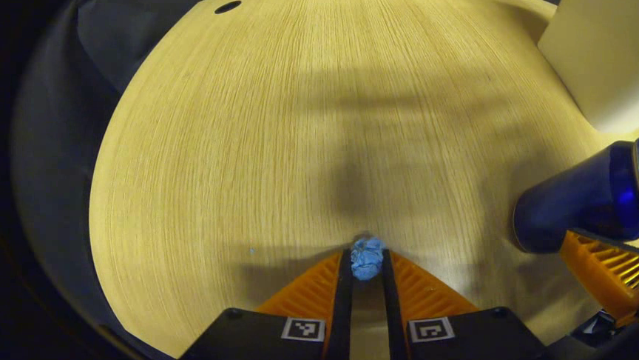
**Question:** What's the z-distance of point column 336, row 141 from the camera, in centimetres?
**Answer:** 16.8 cm, roughly.

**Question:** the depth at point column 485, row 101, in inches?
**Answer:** Somewhere near 6.2 in.

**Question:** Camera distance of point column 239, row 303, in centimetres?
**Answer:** It's about 14.6 cm away.

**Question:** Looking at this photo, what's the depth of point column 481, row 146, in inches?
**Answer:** I'd say 5.9 in.

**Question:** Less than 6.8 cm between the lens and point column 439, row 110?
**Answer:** no

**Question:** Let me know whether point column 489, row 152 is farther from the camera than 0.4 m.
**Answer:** no

